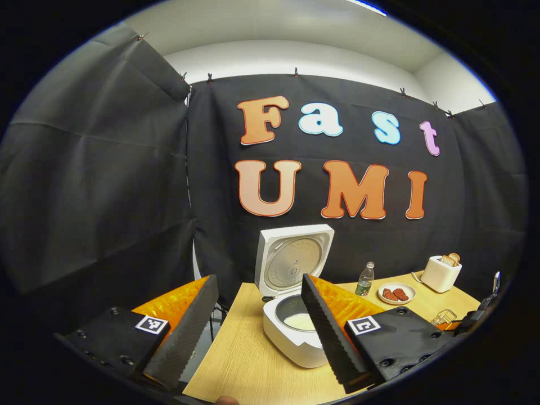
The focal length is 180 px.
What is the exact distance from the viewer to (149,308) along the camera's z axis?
74mm

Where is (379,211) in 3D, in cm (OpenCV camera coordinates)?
(57.0, 5.4, 81.1)

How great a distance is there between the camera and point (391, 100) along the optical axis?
0.777 metres

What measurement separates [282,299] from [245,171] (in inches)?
28.09

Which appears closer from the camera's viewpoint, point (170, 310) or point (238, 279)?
point (170, 310)

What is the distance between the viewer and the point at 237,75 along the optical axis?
3.079 ft

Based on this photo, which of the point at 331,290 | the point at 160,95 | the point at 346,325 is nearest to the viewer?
the point at 346,325

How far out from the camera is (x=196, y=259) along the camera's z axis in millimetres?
973

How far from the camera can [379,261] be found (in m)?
0.814

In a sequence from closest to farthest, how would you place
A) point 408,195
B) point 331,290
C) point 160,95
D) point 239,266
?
1. point 331,290
2. point 160,95
3. point 408,195
4. point 239,266

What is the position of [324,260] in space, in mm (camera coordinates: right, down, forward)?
(177, 209, 528)

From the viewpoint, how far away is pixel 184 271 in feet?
2.731

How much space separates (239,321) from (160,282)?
1.294 ft

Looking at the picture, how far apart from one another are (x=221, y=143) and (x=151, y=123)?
17.34 inches

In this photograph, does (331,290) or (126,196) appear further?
(126,196)

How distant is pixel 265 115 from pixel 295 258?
0.856 meters

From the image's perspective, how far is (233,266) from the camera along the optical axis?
102.8 cm

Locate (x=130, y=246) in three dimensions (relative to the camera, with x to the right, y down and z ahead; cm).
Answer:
(-49.1, 17.6, 47.7)

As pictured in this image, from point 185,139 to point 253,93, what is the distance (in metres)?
0.527

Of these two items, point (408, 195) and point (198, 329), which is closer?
point (198, 329)

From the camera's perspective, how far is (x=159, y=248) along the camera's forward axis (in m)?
0.648

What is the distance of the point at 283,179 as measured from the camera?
89.2cm

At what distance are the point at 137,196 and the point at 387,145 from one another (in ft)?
4.033
